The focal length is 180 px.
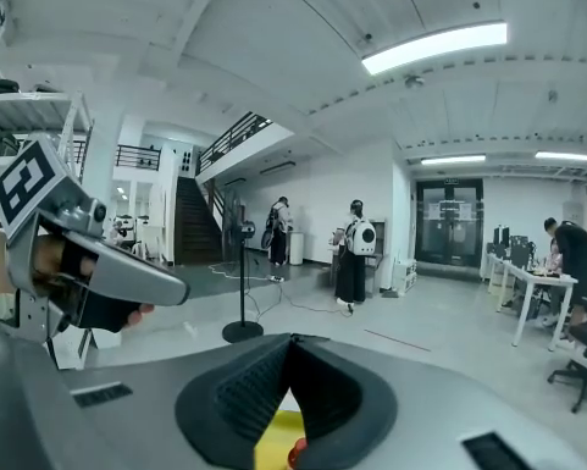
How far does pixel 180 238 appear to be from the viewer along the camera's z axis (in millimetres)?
3316

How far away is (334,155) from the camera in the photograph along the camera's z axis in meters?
3.736

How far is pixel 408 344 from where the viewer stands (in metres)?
1.485

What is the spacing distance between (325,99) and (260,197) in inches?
141.24

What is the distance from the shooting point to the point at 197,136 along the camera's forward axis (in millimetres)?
7497

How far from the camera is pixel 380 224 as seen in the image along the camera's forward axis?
3.035 meters

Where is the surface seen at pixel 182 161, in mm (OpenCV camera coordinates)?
(-5439, -3635, 7883)

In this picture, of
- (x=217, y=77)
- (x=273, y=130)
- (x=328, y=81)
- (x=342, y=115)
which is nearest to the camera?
(x=217, y=77)

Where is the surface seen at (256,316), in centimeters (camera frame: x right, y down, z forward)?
(-44.7, 100.4, 210.9)

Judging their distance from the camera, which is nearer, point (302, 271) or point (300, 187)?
point (302, 271)

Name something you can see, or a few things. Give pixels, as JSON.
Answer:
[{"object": "yellow tray", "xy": [269, 469]}, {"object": "red cap", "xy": [294, 454]}]

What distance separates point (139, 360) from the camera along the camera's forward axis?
1.048m

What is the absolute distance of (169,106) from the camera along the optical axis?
5.605 meters

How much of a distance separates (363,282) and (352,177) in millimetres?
2067

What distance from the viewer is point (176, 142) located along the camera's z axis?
753.7 cm

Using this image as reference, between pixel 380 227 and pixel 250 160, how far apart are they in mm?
3239

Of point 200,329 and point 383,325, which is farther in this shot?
point 383,325

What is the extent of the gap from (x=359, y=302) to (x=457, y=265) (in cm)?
354.6
